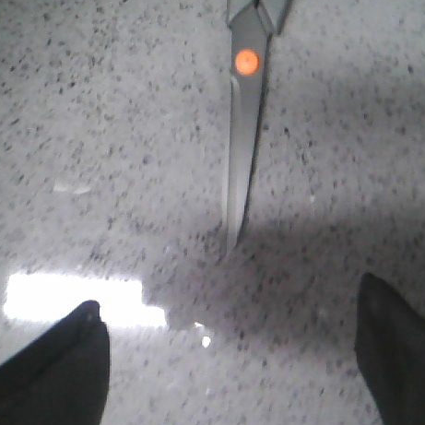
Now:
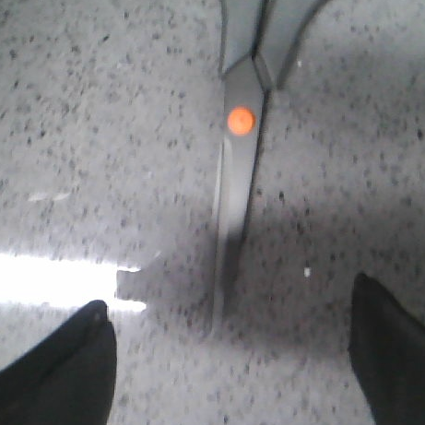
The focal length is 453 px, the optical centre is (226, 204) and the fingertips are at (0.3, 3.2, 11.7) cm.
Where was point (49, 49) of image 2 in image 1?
[77, 10]
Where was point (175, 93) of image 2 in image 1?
[188, 44]
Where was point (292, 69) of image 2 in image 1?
[292, 12]
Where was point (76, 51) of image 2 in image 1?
[100, 11]
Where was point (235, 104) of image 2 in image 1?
[241, 46]
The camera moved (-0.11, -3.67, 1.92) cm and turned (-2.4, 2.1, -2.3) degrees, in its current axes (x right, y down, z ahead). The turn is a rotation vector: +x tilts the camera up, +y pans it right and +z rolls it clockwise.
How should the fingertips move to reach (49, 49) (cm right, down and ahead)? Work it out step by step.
In image 1: (77, 10)
Lens distortion: small
Corrected for the turn = (77, 10) rotated by (2.4, -2.1, 2.3) degrees = (64, -22)
Shift in y = -22 − 49 = -71 px
Pixels from centre = -22 − 204 = -226 px
Depth = (focal length × move down − pixels from centre × move ahead) / shift = (453 × (-3.67) − (-226) × 1.92) / (-71) = (-1662.51 − (-433.92)) / (-71) = -1228.59 / (-71) = 17.3 cm
Right of the camera = (x − centre x) × depth / focal length = (49 − 226) × 17.3 / 453 = -6.8 cm
Down from the camera = (y − centre y) × depth / focal length = (49 − 204) × 17.3 / 453 = -5.9 cm
Offset = (right, down, depth) − fingertips = (-6.8, -5.9, 17.3) − (0.3, 3.2, 11.7) = (-7.1, -9.1, 5.6) cm
If I closed now, would that point be between the fingertips? no
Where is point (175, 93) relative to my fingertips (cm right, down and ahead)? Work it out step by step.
In image 1: (188, 44)
Lens distortion: small
Corrected for the turn = (188, 44) rotated by (2.4, -2.1, 2.3) degrees = (177, 20)
Shift in y = 20 − 93 = -73 px
Pixels from centre = 20 − 204 = -184 px
Depth = (focal length × move down − pixels from centre × move ahead) / shift = (453 × (-3.67) − (-184) × 1.92) / (-73) = (-1662.51 − (-353.28)) / (-73) = -1309.23 / (-73) = 17.9 cm
Right of the camera = (x − centre x) × depth / focal length = (175 − 226) × 17.9 / 453 = -2.0 cm
Down from the camera = (y − centre y) × depth / focal length = (93 − 204) × 17.9 / 453 = -4.4 cm
Offset = (right, down, depth) − fingertips = (-2.0, -4.4, 17.9) − (0.3, 3.2, 11.7) = (-2.3, -7.6, 6.2) cm
If I closed now, would that point be between the fingertips? no
